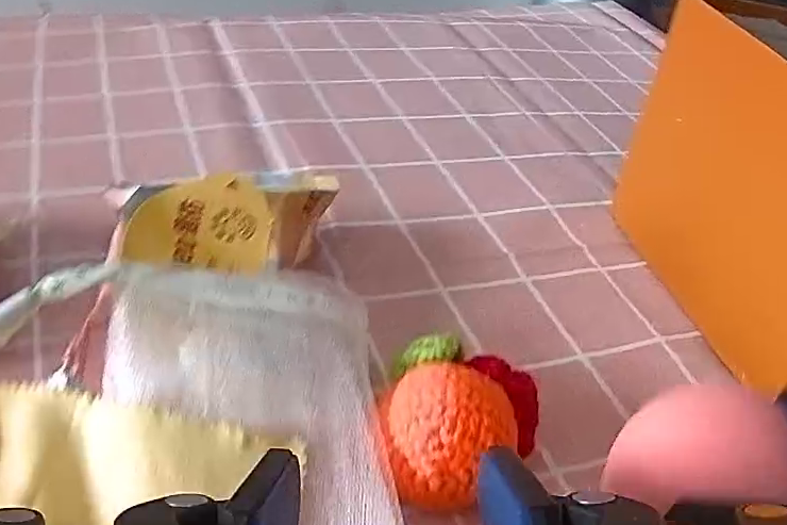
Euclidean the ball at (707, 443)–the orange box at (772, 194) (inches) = 5.3
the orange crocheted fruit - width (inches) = 1.4
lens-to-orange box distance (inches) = 10.2
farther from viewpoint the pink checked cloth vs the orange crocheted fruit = pink checked cloth
